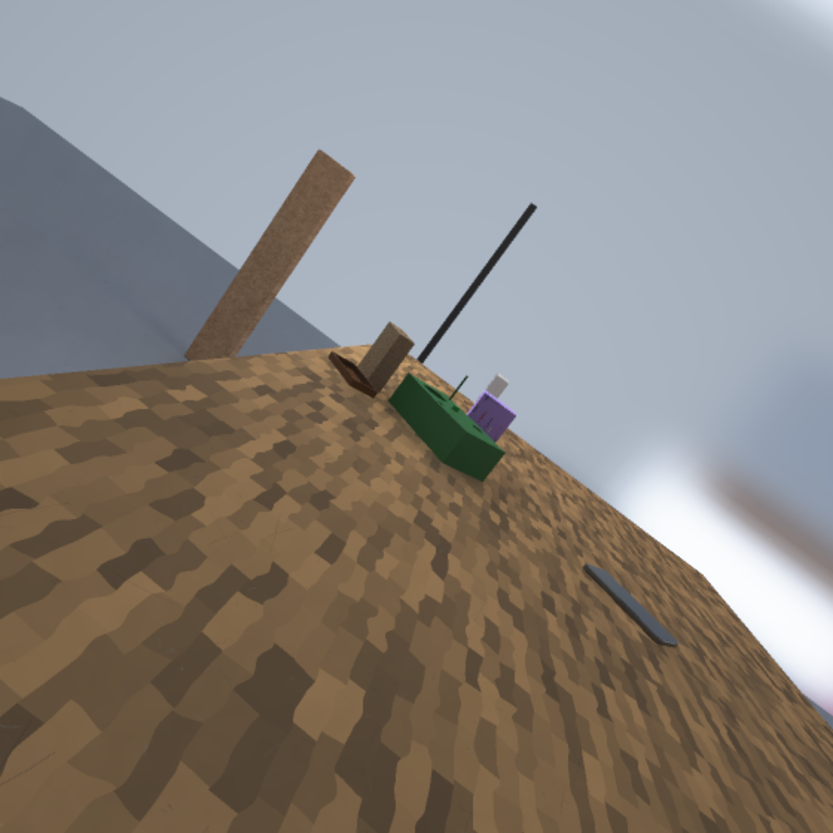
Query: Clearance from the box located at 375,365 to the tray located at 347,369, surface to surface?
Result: around 1 cm
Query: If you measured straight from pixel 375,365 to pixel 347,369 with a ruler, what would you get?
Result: around 5 cm
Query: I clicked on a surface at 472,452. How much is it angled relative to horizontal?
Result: around 90 deg
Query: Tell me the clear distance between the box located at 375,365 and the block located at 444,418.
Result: around 2 cm
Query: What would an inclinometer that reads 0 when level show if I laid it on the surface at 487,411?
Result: around 90 deg
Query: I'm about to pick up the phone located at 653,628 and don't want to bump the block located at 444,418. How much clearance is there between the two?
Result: around 19 cm
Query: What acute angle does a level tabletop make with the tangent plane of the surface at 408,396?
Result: around 90 deg
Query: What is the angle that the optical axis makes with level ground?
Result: around 10 deg
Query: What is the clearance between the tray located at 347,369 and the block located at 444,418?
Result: around 5 cm
